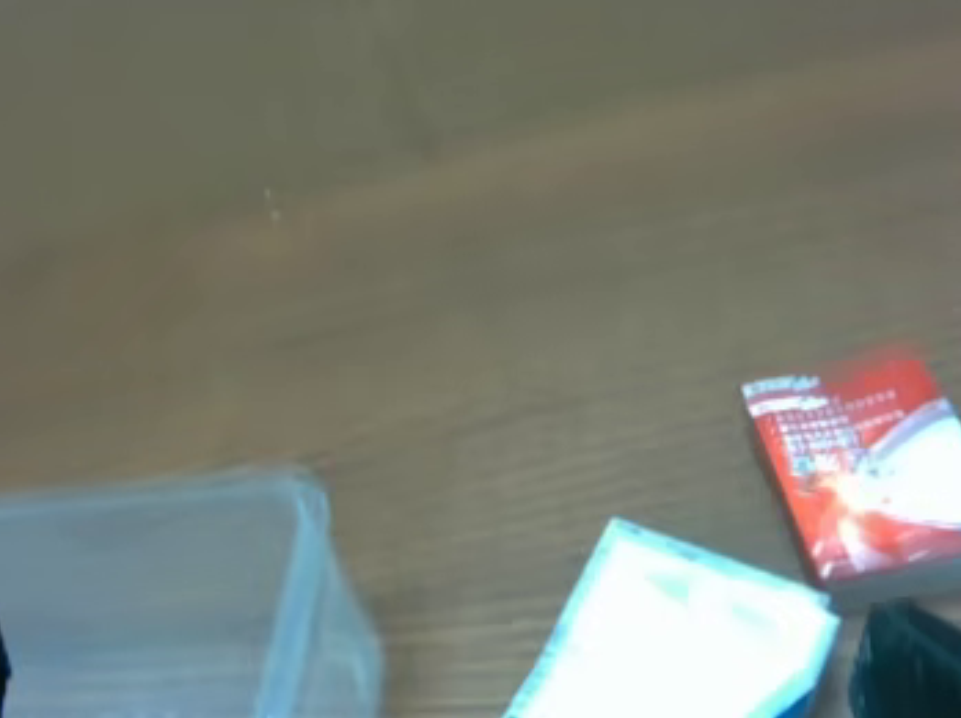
the red packet lateral offset from jaws: Right 17.1 cm
Hand cam up/down from the gripper axis for the box @ (194, 653): Down
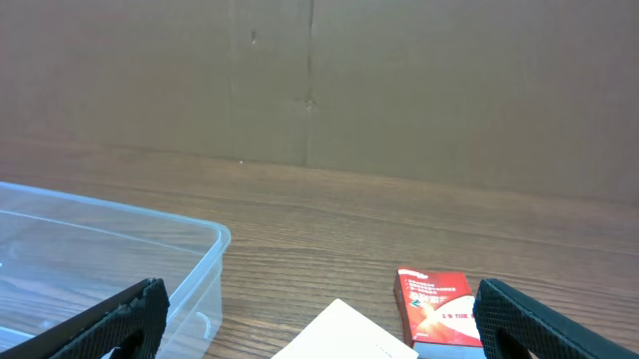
the box @ (85, 244) lateral offset from jaws: Left 24.4 cm
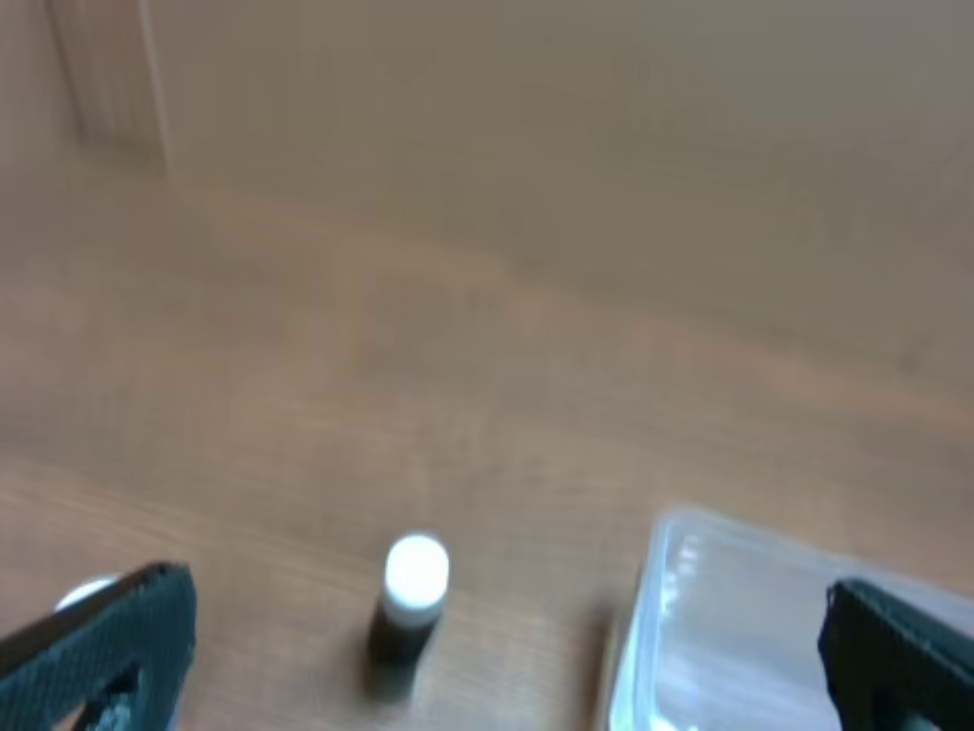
the white ribbed cap @ (414, 587) lateral offset from jaws: Left 4.1 cm
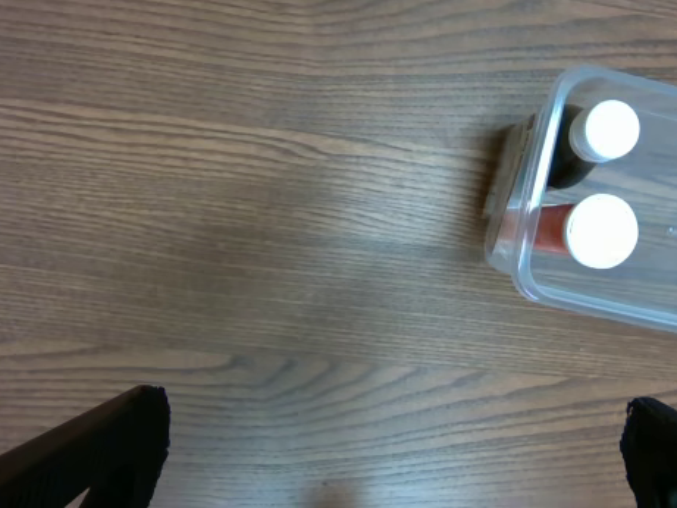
the white ribbed cap @ (605, 127) lateral offset from jaws: Right 10.7 cm
